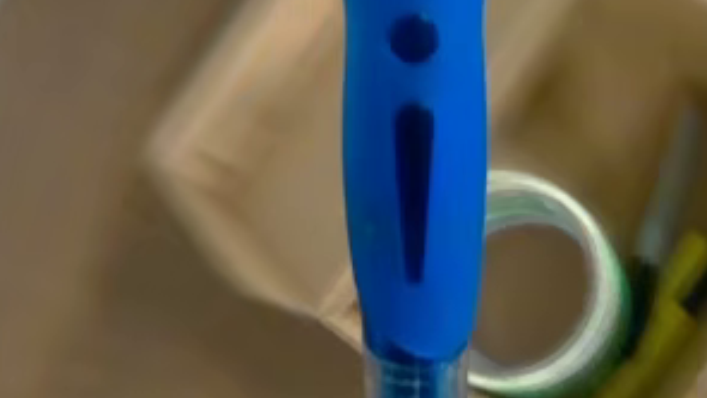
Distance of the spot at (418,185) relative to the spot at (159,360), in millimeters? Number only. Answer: 384
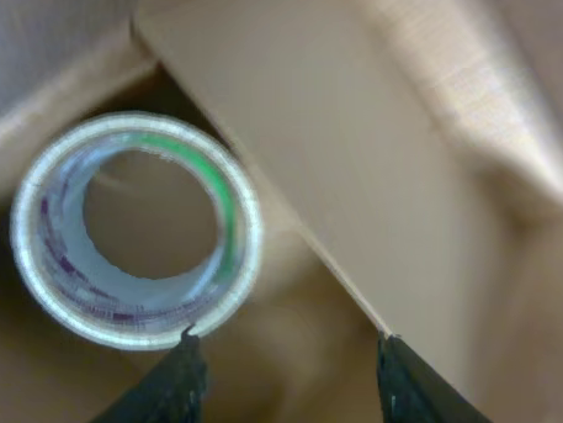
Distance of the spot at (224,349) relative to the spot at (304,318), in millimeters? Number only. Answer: 51
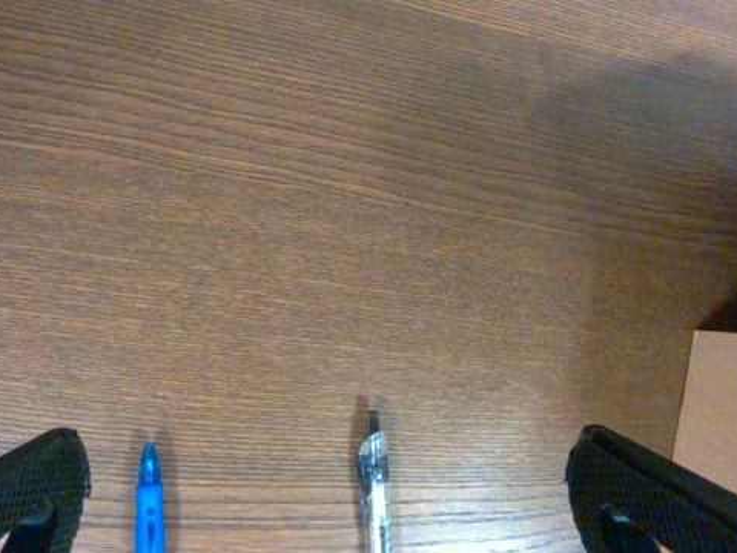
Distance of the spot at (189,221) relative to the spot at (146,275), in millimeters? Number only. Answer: 31
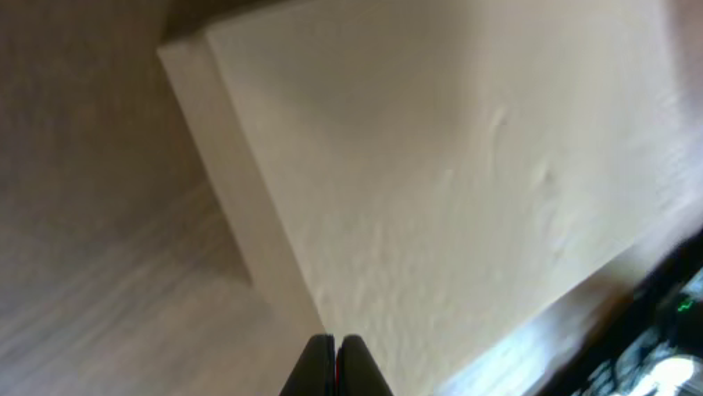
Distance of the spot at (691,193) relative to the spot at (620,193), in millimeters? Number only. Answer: 381
